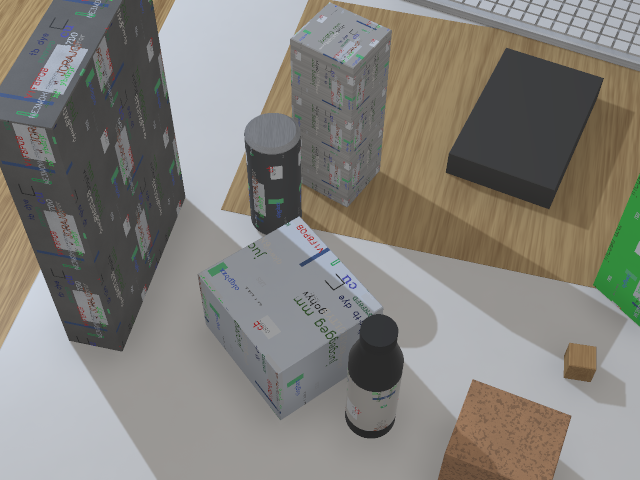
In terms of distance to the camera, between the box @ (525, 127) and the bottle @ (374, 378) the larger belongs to the box.
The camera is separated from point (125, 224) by 0.833 meters.
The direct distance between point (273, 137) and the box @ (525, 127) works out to 0.308 meters.
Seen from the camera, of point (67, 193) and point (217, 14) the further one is point (217, 14).
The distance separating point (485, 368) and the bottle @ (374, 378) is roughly 0.170 meters.
